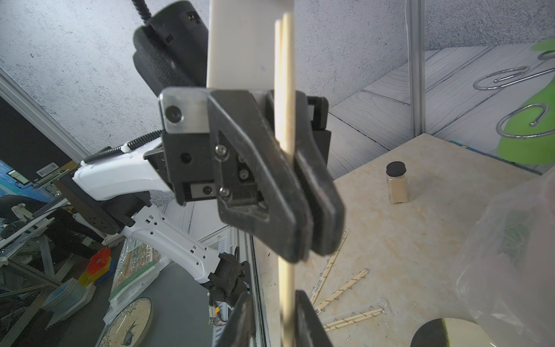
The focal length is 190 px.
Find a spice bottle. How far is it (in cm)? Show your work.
Position in the image: (396, 170)
Edges: (395, 161), (399, 202)
Size in the image = √((399 − 395)² + (202 − 161)²) = 41 px
Real size ≈ 10.7 cm
Distance from the camera = focal length × real size ÷ size in the image = 190 × 10.7 ÷ 41 = 49.6 cm
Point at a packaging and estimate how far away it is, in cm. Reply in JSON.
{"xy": [503, 272], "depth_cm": 18.3}
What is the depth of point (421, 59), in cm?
58.1
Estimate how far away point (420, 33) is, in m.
0.55
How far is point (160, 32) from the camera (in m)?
0.14
